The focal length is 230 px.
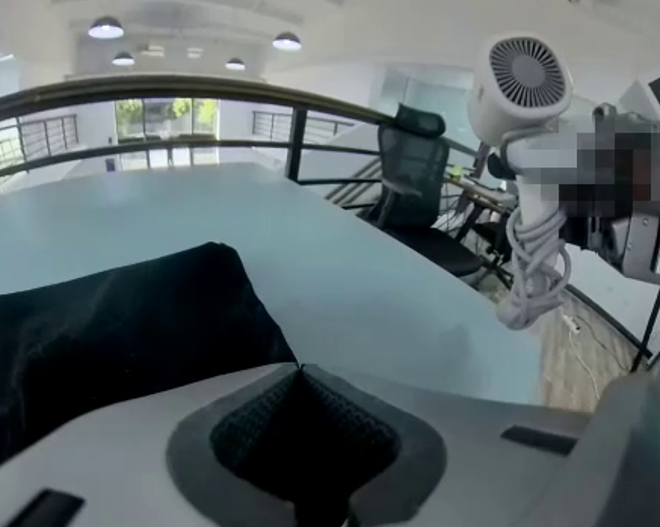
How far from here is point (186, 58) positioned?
3933 millimetres

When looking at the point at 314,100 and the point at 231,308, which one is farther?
the point at 314,100

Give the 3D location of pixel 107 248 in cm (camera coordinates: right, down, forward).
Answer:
(-27.6, -1.6, 20.7)

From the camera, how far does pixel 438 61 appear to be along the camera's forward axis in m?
2.907

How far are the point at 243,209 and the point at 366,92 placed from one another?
5.099 metres

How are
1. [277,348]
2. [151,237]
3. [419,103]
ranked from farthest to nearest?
1. [419,103]
2. [151,237]
3. [277,348]

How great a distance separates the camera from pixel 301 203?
445mm

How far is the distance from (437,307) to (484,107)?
0.675 feet

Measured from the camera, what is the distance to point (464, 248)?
1.306m

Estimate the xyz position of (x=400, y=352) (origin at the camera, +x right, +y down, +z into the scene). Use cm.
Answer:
(6.4, 7.8, 19.5)

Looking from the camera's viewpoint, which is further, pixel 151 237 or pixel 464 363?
pixel 151 237

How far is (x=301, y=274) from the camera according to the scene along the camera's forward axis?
25.8cm

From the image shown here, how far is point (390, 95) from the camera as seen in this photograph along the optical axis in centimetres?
459.4

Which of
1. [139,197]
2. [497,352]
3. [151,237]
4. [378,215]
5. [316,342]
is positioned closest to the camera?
[316,342]

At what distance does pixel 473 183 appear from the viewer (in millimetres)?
1770

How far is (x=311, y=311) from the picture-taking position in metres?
0.214

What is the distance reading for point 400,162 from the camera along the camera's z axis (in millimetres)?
1270

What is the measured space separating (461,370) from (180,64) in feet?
25.153

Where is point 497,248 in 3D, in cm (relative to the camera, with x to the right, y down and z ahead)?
(139.3, -10.9, 171.8)

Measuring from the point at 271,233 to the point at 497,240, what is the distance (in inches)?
78.59

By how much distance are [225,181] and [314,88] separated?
584.9 centimetres

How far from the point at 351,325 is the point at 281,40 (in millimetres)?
5207

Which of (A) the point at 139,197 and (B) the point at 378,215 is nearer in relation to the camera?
(A) the point at 139,197
